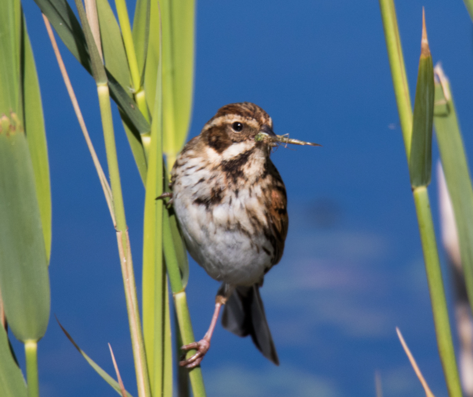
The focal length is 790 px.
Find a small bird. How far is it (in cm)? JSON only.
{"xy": [232, 217], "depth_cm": 44.4}
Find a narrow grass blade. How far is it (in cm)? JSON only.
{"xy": [155, 263], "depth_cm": 35.0}
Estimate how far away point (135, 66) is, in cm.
36.1
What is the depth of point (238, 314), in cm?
59.3
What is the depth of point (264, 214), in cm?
46.6
